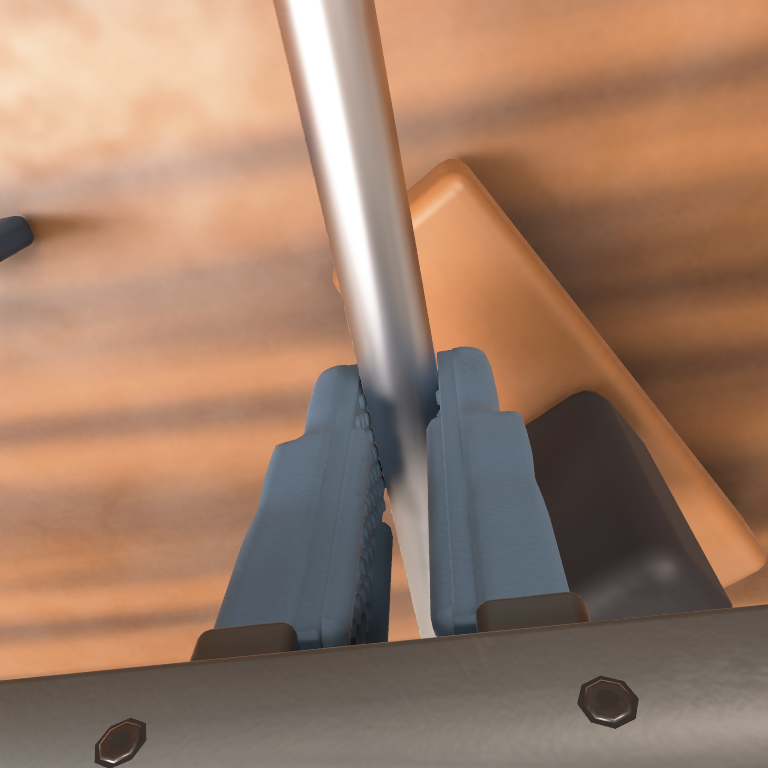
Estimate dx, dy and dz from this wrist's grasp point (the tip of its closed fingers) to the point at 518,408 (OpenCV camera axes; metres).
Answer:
(0.036, 0.002, 0.058)

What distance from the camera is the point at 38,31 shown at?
194 mm

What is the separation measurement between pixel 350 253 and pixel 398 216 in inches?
0.42

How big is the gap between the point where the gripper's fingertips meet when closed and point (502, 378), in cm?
6.2

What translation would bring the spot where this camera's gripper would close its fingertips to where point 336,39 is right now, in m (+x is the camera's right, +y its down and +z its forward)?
(-0.013, -0.059, -0.049)

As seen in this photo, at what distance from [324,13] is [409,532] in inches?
4.02

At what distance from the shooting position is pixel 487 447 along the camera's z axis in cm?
10.8

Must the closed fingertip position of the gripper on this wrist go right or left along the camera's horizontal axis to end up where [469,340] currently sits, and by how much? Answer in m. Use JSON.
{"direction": "right", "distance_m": 0.019}

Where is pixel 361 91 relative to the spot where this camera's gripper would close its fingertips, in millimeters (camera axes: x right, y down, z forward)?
(-9, -53, -45)

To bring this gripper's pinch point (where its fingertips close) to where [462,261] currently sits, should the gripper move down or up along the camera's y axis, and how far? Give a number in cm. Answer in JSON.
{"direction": "up", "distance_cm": 4.0}

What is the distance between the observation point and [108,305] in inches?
9.18

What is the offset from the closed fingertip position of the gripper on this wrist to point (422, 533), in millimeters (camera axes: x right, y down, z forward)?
(3, 27, -4)

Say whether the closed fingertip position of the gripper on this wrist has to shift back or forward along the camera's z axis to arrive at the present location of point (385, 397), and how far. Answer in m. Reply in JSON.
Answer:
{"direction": "back", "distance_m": 0.019}

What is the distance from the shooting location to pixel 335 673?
0.210 feet

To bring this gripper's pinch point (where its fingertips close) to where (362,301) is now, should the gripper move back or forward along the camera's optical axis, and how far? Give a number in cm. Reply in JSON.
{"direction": "back", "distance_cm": 2.8}

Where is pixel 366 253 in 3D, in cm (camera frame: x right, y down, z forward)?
(-0.3, -2.3, 12.0)

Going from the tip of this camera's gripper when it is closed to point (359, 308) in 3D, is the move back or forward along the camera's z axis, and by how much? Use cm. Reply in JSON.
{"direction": "back", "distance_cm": 2.7}

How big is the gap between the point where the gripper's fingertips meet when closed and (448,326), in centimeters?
5.3

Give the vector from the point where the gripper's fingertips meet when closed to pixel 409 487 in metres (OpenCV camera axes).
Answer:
(-0.001, 0.016, -0.009)
